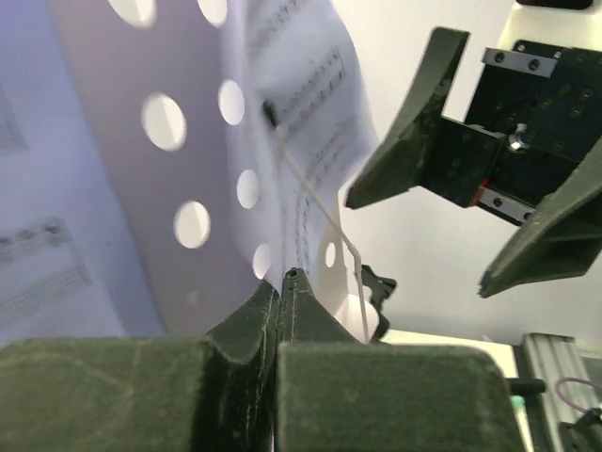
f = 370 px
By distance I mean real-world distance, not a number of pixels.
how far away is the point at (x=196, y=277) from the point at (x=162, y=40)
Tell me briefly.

Approximately 9.0 centimeters.

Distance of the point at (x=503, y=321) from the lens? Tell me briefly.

Roughly 79.0 centimeters.

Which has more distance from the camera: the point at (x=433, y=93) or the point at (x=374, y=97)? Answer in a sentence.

It would be the point at (x=374, y=97).

